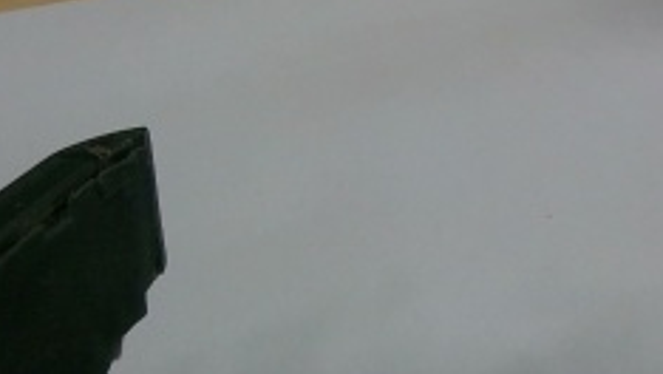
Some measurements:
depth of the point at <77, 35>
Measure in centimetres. 35 centimetres
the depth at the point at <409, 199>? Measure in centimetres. 25 centimetres
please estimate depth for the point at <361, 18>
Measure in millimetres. 350 millimetres
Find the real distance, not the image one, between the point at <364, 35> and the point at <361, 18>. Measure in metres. 0.02 metres
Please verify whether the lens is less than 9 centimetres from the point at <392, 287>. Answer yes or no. No
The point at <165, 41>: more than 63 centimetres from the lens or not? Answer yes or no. No
